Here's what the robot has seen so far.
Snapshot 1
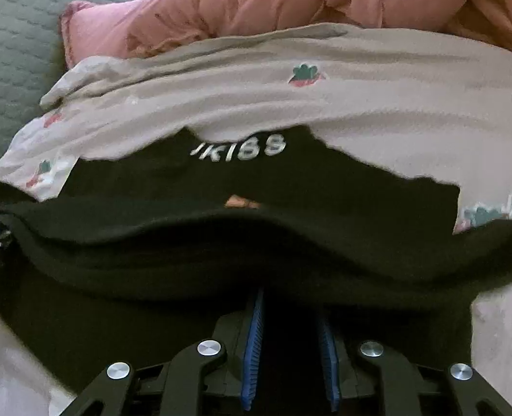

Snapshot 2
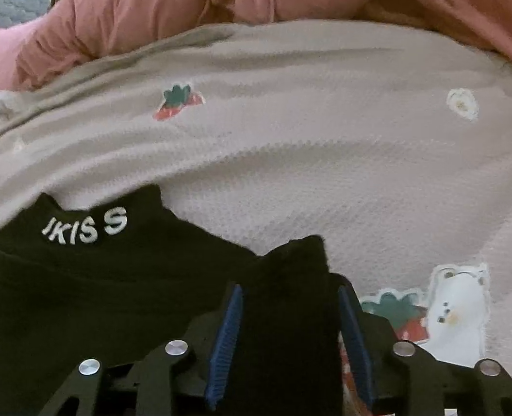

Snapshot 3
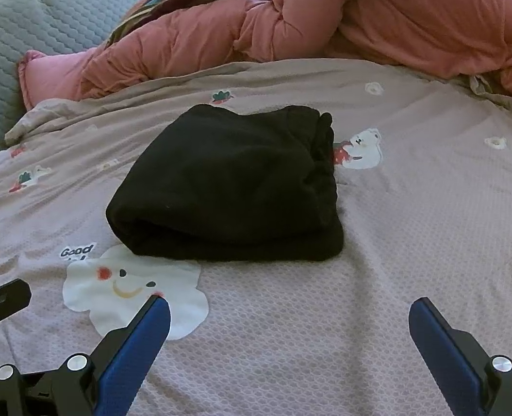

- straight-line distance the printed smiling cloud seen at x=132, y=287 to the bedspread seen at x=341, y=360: 16.4 centimetres.
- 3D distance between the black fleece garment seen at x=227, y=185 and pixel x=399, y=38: 52.7 centimetres.
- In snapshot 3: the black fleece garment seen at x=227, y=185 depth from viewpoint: 23.2 centimetres.
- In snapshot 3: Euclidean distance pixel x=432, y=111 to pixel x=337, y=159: 20.9 centimetres.
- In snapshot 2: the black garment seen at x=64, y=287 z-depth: 16.7 centimetres.
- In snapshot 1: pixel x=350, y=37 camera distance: 37.9 centimetres.
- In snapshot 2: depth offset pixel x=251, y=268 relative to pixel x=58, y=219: -6.5 centimetres.
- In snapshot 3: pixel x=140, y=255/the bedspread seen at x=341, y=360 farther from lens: Pixel x=140, y=255.
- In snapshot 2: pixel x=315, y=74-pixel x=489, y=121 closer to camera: Pixel x=489, y=121.
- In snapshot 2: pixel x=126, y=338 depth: 14.2 centimetres.
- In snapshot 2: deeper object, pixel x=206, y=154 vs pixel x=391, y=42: Pixel x=391, y=42.
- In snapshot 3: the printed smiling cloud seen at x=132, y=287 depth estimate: 21.9 centimetres.
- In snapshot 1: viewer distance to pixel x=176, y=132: 32.7 centimetres.
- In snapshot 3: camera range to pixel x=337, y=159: 33.9 centimetres.
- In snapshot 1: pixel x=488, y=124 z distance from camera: 22.6 centimetres.
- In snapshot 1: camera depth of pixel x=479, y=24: 30.8 centimetres.
